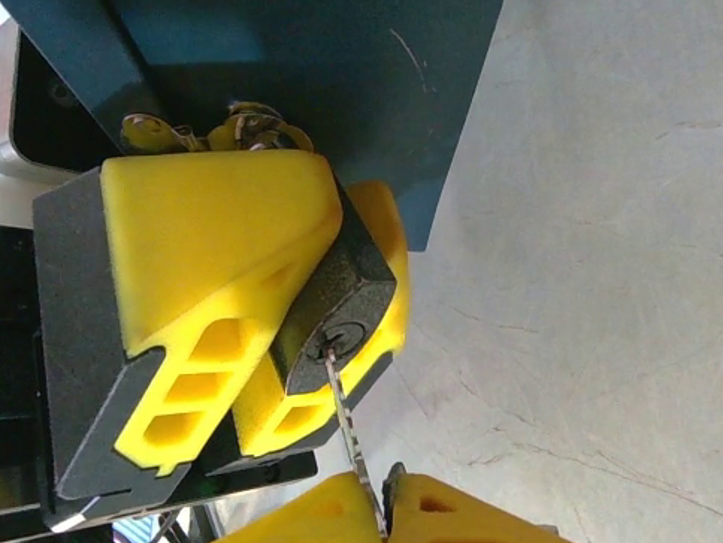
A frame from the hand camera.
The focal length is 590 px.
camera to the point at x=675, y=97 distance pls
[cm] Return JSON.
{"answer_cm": 13.4}
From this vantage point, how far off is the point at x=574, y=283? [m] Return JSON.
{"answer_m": 0.157}
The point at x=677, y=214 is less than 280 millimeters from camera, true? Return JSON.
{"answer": true}
